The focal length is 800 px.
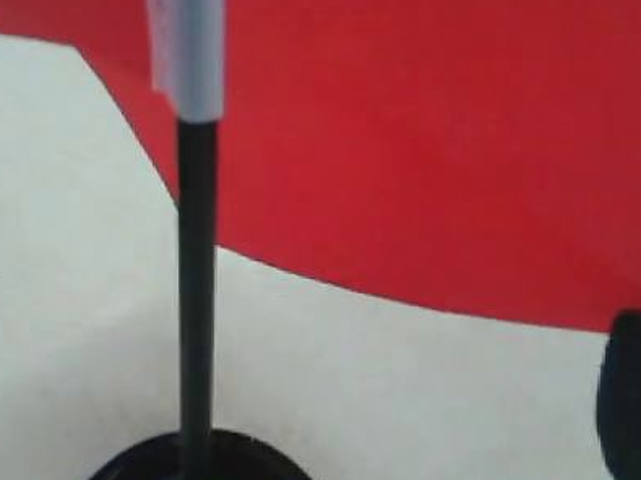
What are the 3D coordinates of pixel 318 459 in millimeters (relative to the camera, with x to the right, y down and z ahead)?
(-1, 59, 226)

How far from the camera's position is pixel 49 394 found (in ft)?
0.76

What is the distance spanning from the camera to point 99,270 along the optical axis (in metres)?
0.27

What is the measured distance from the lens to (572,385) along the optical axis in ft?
0.82

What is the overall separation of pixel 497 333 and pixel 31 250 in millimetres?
156

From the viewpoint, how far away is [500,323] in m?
0.26

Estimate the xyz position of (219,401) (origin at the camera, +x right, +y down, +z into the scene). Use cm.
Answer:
(-2.9, 4.6, 23.5)

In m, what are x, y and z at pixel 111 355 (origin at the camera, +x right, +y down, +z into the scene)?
(-0.063, 0.035, 0.243)

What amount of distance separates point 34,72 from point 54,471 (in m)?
0.19

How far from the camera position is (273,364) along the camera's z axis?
0.807 feet

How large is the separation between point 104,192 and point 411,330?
0.400ft

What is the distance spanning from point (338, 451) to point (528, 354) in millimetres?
69

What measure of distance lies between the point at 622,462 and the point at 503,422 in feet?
0.39

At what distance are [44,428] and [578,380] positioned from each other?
156 mm

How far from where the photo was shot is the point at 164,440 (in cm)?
20.2

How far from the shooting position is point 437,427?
0.775 ft

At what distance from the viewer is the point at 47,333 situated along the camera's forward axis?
24.7cm

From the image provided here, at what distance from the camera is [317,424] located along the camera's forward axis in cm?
23.4
